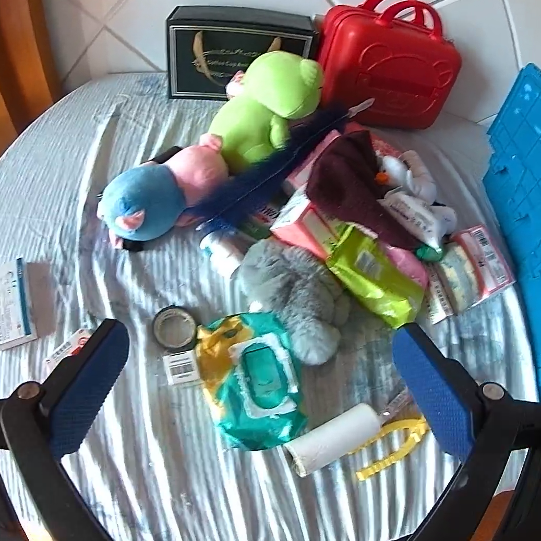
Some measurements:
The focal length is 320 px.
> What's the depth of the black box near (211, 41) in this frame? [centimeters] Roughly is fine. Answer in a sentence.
From the viewpoint of this photo, the black box near (211, 41) is 51 cm away.
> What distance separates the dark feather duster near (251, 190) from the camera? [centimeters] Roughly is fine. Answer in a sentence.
The depth of the dark feather duster near (251, 190) is 42 cm.
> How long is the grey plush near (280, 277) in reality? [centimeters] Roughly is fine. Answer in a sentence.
The object referred to as the grey plush near (280, 277) is roughly 15 cm long.
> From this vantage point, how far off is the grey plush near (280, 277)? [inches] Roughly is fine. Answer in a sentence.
Along the camera's viewing axis, the grey plush near (280, 277) is 14 in out.
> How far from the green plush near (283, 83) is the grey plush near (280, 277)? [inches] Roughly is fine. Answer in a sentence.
The vector from the grey plush near (280, 277) to the green plush near (283, 83) has a length of 10 in.
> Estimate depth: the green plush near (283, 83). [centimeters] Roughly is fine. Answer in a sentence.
Looking through the camera, the green plush near (283, 83) is about 40 cm away.
